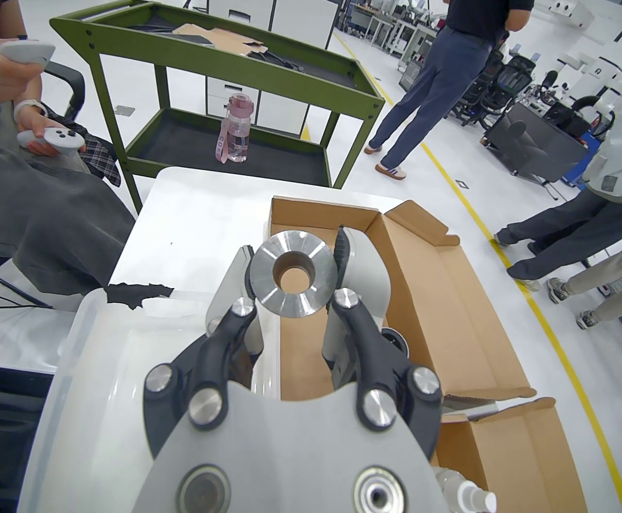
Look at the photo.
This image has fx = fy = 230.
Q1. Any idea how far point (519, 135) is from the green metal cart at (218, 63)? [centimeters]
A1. roughly 337.8 centimeters

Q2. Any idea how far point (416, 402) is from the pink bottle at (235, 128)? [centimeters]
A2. roughly 85.6 centimeters

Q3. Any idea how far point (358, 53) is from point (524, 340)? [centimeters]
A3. roughly 516.5 centimeters

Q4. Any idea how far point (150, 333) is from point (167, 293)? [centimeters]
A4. roughly 10.7 centimeters

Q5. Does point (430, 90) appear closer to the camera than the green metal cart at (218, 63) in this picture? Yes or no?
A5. no

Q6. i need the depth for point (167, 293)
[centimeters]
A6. roughly 24.3 centimeters

